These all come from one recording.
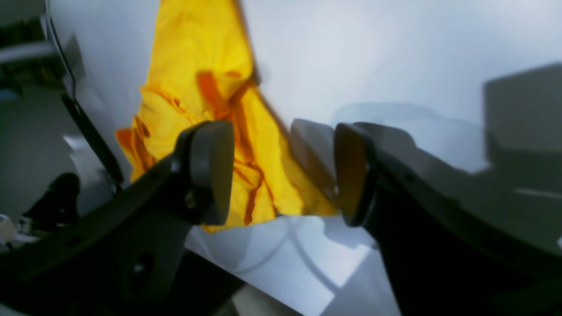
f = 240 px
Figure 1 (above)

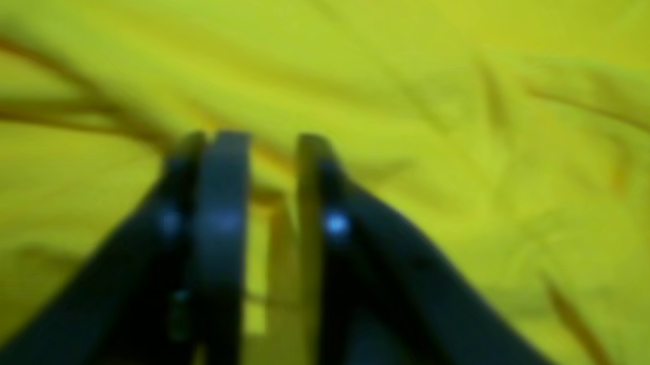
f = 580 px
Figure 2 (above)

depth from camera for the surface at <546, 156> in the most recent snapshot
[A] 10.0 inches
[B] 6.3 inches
[B] 6.3 inches
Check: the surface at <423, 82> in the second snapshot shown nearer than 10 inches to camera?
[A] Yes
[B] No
[A] Yes
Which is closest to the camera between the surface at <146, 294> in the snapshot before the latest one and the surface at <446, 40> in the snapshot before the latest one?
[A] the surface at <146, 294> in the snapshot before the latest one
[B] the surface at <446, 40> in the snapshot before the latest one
[A] the surface at <146, 294> in the snapshot before the latest one
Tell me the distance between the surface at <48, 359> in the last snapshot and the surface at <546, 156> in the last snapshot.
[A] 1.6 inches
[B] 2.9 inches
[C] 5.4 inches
[C] 5.4 inches
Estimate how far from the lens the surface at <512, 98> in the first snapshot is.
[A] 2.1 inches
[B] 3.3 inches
[B] 3.3 inches
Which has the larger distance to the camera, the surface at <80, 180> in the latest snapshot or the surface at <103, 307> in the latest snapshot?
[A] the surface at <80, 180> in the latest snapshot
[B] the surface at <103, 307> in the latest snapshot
[A] the surface at <80, 180> in the latest snapshot
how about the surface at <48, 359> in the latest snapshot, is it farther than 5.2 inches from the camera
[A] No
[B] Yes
[A] No
